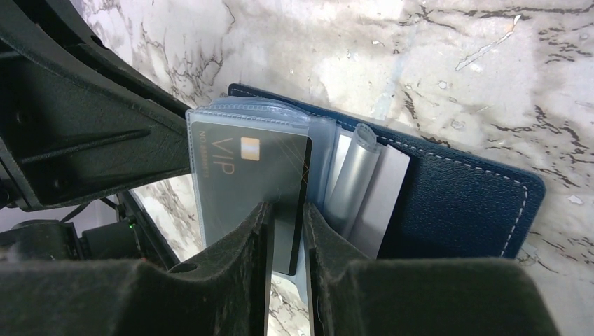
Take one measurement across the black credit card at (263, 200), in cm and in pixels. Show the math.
Physical size ~ 5.0 cm
Edges: (197, 192), (302, 205)
Size in pixels = sqrt((302 - 197)**2 + (205 - 192)**2) = 106 px
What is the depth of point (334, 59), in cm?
13.0
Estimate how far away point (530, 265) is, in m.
0.09
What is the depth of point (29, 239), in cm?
31.2
